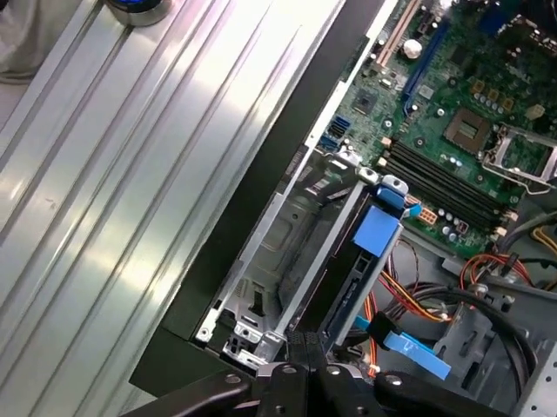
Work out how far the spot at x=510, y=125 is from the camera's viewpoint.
36.4 centimetres
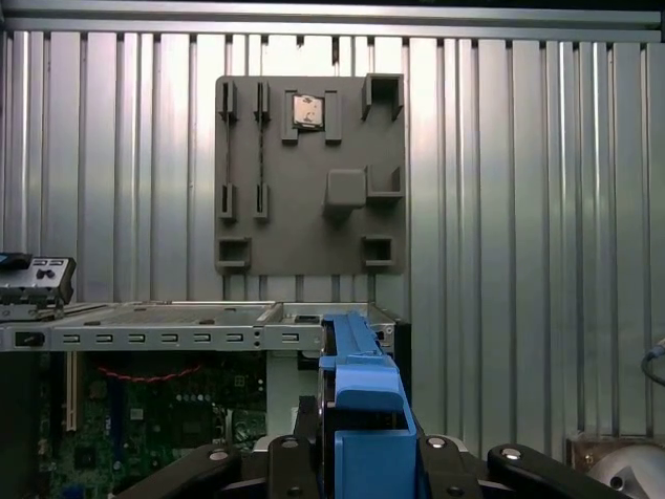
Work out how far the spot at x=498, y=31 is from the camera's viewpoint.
47.6 centimetres
